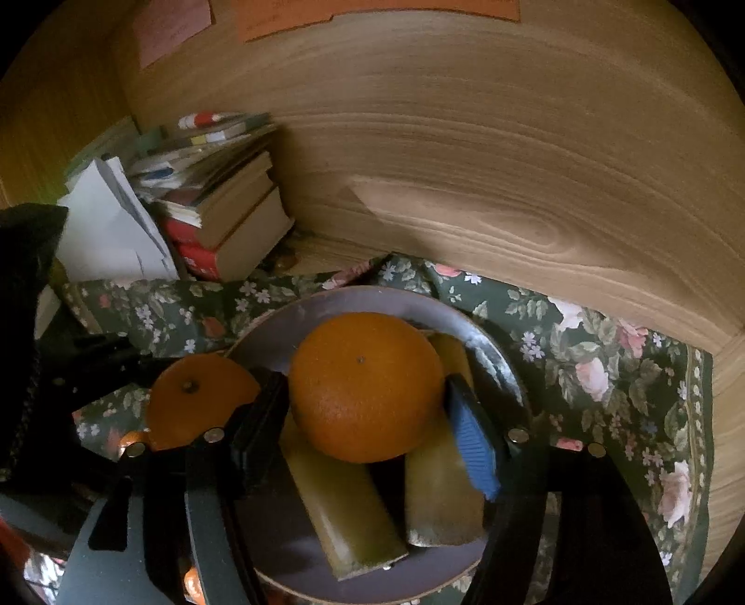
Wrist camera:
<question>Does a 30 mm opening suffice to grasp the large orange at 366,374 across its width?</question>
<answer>no</answer>
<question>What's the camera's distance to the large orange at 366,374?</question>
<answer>94 mm</answer>
